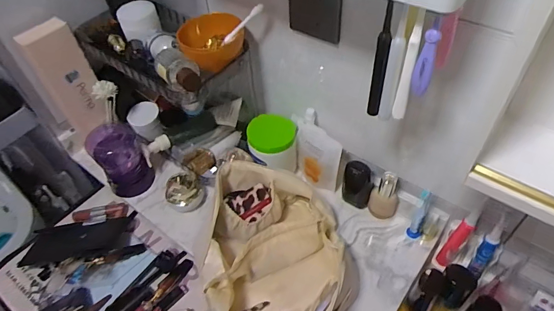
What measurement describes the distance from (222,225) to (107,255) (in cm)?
21.3

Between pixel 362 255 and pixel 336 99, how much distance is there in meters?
0.269

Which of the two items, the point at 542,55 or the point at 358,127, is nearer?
the point at 542,55

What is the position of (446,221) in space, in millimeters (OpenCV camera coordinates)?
(284, 111, 641)

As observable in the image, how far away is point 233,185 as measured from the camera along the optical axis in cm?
68.4

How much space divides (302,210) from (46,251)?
47.8cm

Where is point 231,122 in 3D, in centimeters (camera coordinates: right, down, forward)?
(-8.8, -6.5, 74.4)

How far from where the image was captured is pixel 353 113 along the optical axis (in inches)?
25.14

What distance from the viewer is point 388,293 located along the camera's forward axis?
61.4 centimetres

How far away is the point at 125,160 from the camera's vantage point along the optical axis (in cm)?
72.2

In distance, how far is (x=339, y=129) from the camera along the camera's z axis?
2.233 feet

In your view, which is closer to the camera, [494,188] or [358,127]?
[494,188]

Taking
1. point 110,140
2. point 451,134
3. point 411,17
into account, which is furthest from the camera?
point 110,140

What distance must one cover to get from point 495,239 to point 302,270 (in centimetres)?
29.6

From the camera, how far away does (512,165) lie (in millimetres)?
407

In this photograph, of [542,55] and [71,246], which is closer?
[542,55]

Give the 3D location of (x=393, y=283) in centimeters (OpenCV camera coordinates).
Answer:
(18.9, 20.9, 62.4)

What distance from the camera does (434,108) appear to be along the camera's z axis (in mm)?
529

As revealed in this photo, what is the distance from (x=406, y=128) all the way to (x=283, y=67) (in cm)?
23.0

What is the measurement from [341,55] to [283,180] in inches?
9.10

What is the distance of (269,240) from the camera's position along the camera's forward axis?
2.069 feet

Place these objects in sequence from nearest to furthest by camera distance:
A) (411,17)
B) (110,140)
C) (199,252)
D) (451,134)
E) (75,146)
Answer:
(411,17), (451,134), (199,252), (110,140), (75,146)

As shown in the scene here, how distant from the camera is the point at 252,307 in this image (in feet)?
1.964
